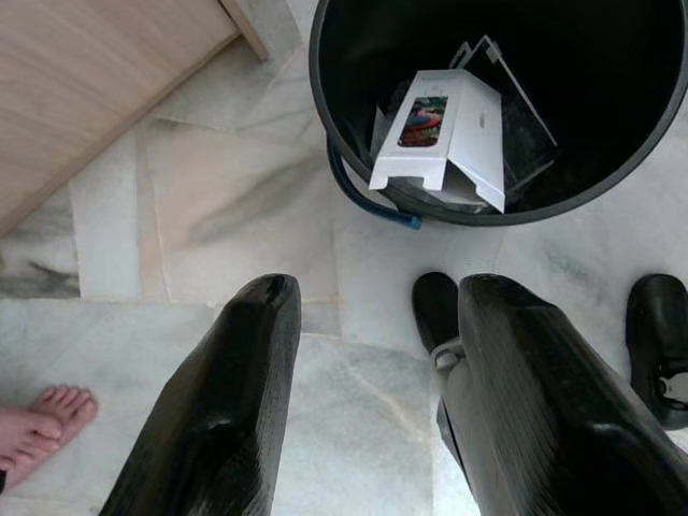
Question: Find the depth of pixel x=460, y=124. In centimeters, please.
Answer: 42.7 centimeters

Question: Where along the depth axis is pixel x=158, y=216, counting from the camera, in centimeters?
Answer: 72.1 centimeters

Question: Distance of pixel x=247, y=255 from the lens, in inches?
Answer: 27.3 inches

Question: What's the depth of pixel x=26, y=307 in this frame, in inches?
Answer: 29.4 inches

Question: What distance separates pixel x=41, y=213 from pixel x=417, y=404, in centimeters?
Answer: 71.0 centimeters

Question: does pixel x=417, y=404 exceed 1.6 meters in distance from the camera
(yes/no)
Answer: no

